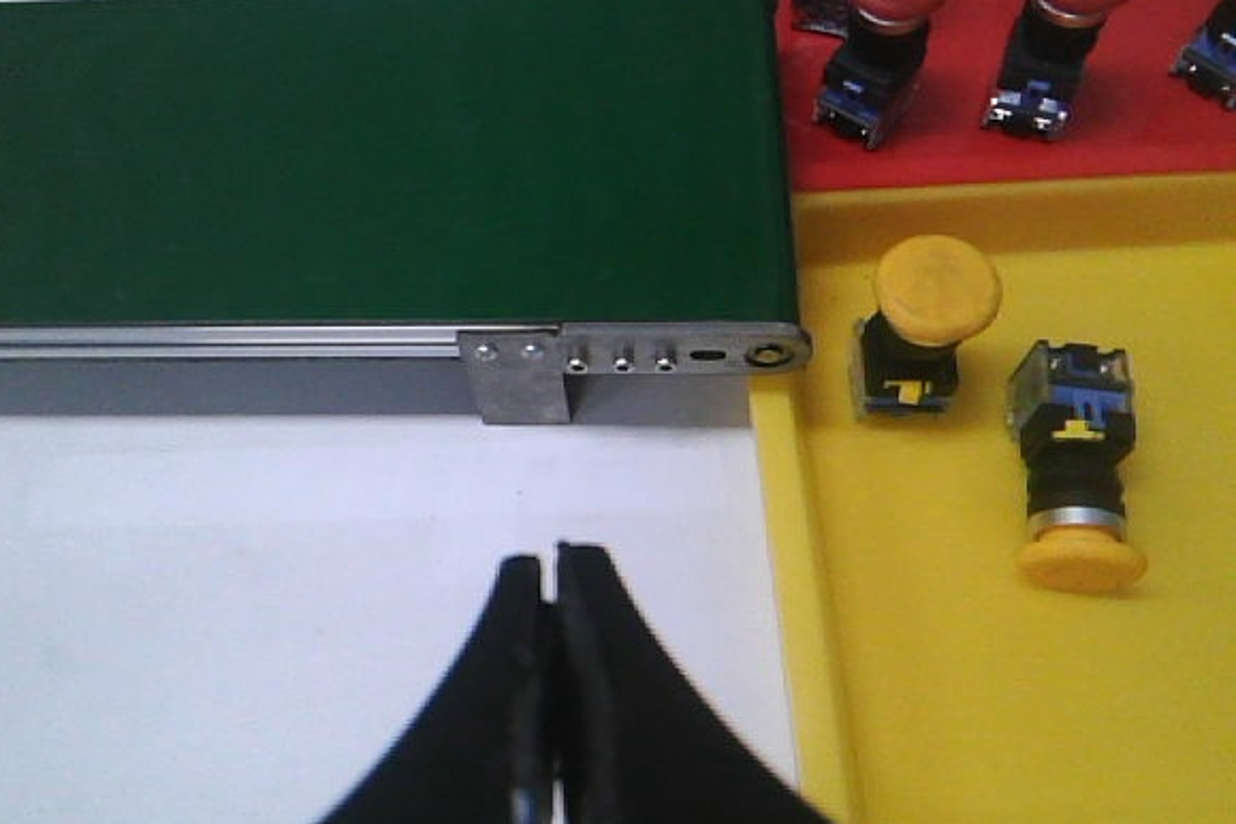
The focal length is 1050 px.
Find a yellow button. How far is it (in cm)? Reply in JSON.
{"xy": [940, 291], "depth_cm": 32.6}
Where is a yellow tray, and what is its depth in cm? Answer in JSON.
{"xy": [1002, 729], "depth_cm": 33.6}
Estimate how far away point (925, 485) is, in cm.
37.6
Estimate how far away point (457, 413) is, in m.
0.408
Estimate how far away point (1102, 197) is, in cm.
39.8
